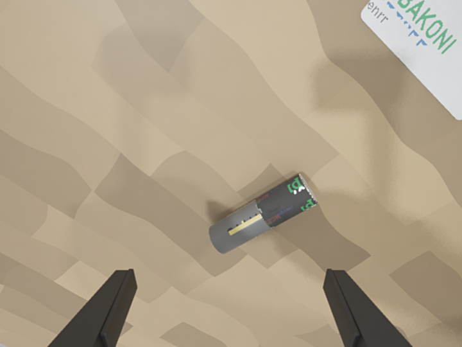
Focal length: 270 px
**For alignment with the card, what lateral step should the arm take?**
That's 9.7 centimeters to the right.

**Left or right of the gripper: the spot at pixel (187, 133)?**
left

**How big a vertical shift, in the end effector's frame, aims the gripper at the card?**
I'd say 8.4 centimeters up.

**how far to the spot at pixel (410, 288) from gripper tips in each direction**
Travel 14.6 centimeters to the right, 9.6 centimeters down and 7.4 centimeters forward.

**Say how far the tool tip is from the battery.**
Around 5.9 centimeters, I'd say.

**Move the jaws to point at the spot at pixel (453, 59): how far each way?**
Go 11.4 centimeters to the right and 7.6 centimeters up.

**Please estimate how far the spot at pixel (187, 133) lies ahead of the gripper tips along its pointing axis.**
Around 7.5 centimeters forward.

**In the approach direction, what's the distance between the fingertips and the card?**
Around 7.1 centimeters forward.

